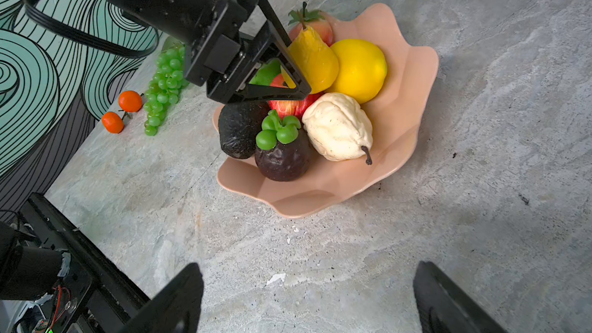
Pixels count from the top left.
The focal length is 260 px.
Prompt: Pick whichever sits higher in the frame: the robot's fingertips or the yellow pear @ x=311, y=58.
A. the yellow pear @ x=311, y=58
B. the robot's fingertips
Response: A

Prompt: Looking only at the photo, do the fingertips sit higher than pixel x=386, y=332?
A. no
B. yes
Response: B

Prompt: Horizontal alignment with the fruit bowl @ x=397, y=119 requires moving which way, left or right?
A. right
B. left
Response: A

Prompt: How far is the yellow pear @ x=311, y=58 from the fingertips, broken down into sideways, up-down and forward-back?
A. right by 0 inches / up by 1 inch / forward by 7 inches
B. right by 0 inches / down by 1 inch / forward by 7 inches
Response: A

